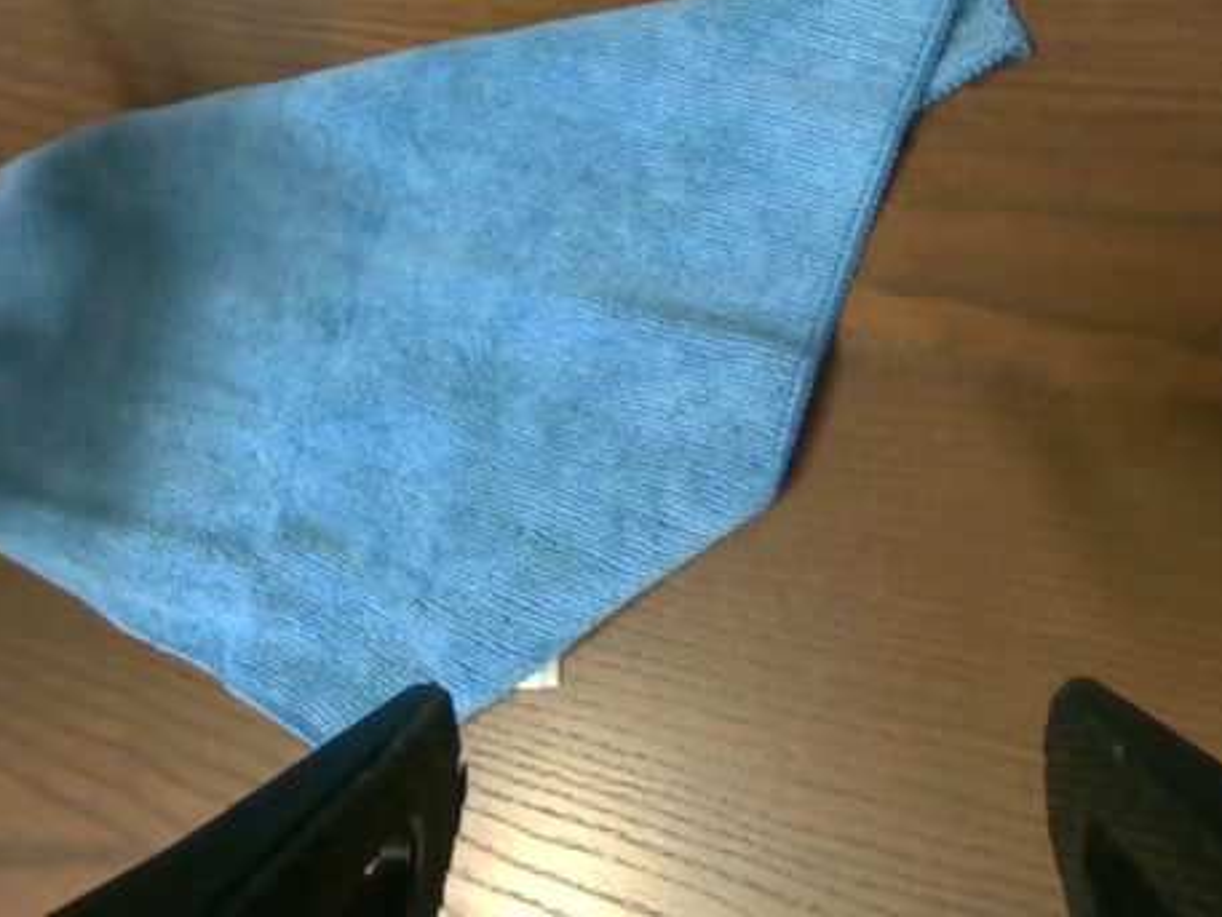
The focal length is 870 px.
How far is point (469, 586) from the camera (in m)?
0.244
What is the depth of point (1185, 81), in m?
0.226
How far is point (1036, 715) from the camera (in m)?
0.209
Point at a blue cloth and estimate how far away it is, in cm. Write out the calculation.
Location: (402, 311)
Endpoints: (436, 47), (553, 654)
Span in the image = √((553 - 436)² + (654 - 47)²) = 618 px
Physical span ≈ 19.3 cm
Distance = focal length × physical span / span in the image = 870 × 19.3 / 618 = 27.2 cm
